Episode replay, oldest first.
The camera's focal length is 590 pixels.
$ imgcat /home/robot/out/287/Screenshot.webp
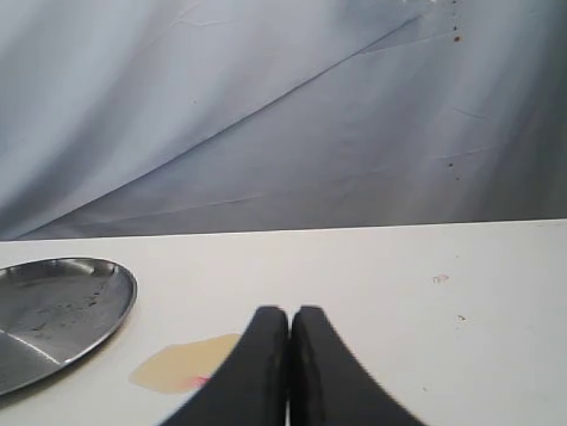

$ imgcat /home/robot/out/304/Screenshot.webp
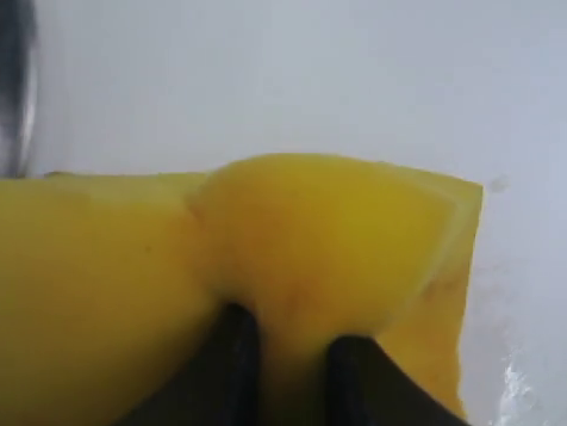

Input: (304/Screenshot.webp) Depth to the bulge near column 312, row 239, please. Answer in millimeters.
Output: The estimated depth of the bulge near column 312, row 239 from the camera is 121 mm.
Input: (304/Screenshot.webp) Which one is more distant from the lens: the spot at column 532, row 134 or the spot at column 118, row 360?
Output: Between the spot at column 532, row 134 and the spot at column 118, row 360, the greater distance from the camera belongs to the spot at column 532, row 134.
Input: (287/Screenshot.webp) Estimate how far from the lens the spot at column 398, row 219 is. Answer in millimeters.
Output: From the lens, the spot at column 398, row 219 is about 1235 mm away.
